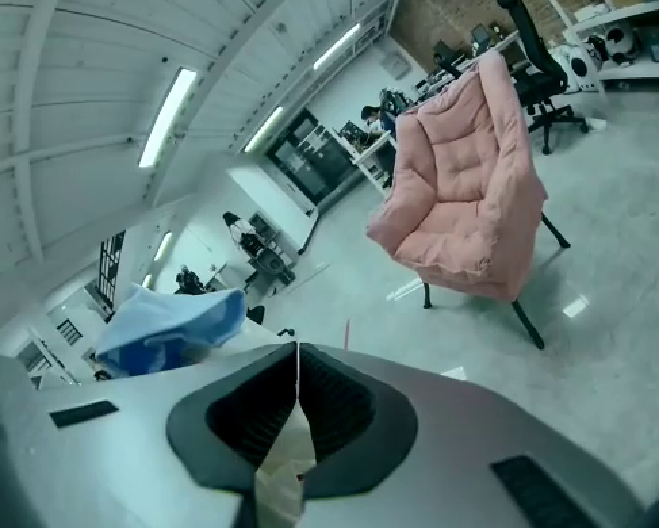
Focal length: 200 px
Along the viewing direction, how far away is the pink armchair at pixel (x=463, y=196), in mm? The camera is 818 mm from the pink armchair at pixel (x=463, y=196).
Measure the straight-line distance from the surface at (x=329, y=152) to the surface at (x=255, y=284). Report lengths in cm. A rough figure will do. 390 cm or so.
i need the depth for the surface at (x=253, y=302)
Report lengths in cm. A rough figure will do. Close to 381 cm.
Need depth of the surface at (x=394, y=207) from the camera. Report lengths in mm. It's roughly 890 mm from the lens.
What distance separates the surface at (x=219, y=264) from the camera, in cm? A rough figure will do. It's about 462 cm away.
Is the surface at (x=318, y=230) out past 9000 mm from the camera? No.
